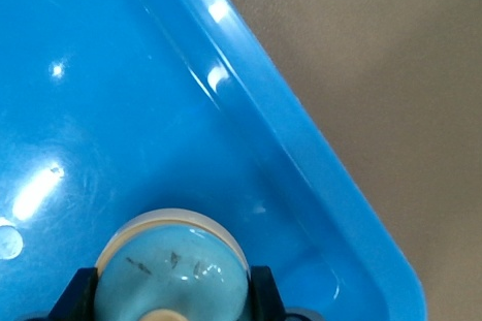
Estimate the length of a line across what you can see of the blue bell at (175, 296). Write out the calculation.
True span ≈ 5.2 cm
Edges: (94, 296), (248, 296)
Apparent span = 248 - 94 = 154 px
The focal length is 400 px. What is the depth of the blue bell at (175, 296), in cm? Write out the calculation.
Distance = focal length · true span / apparent span = 400 · 5.2 / 154 = 13.5 cm
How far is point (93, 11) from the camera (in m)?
0.165
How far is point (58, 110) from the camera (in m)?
0.170
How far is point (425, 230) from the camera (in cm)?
17.7
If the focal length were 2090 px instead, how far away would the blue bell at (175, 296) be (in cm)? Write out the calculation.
Distance = focal length · true span / apparent span = 2090 · 5.2 / 154 = 70.6 cm
